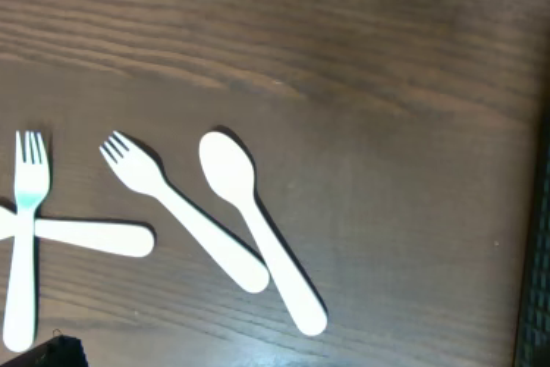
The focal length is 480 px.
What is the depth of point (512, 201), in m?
0.338
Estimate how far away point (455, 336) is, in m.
0.335
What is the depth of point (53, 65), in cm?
36.4
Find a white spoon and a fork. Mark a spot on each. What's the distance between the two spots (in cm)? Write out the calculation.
White spoon: at (226, 163), depth: about 34.5 cm
Fork: at (134, 166), depth: about 34.9 cm
Gap across the image: about 6.8 cm
Depth gap = 34.9 - 34.5 = 0.4 cm
Distance = sqrt(gap across the image^2 + depth gap^2) = sqrt(6.8^2 + 0.4^2) = 6.8 cm
